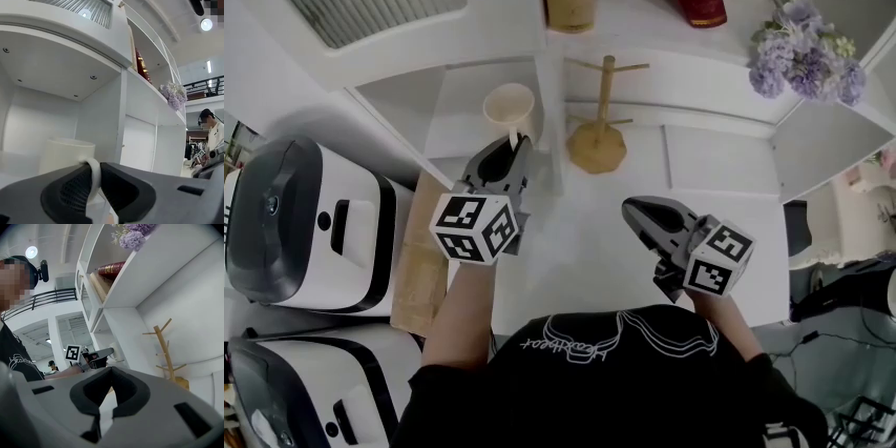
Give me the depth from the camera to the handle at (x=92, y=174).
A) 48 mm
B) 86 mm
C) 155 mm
B) 86 mm

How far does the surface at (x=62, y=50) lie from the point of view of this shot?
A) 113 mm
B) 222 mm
A) 113 mm

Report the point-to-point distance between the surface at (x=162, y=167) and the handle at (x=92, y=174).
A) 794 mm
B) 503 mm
A) 794 mm

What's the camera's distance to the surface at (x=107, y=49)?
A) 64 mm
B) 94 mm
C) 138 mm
C) 138 mm

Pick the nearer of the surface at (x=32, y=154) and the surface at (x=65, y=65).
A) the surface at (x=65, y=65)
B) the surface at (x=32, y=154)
A) the surface at (x=65, y=65)

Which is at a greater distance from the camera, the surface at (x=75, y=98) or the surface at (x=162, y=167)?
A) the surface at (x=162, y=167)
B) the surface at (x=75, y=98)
A) the surface at (x=162, y=167)

